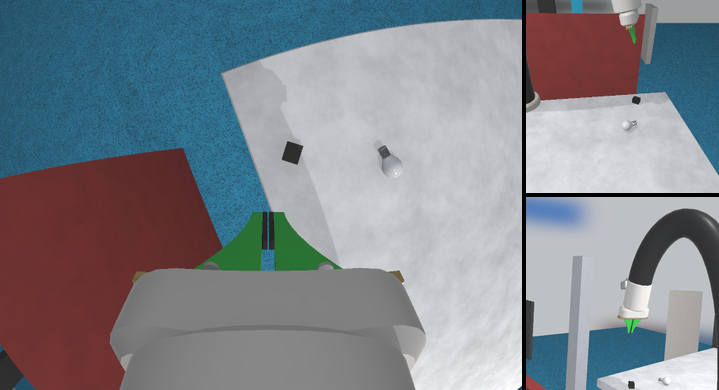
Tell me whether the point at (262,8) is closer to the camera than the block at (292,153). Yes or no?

no

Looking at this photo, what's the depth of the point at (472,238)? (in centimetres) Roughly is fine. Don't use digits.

thirty-two centimetres

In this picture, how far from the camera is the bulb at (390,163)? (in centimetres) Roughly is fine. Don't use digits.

twenty-eight centimetres

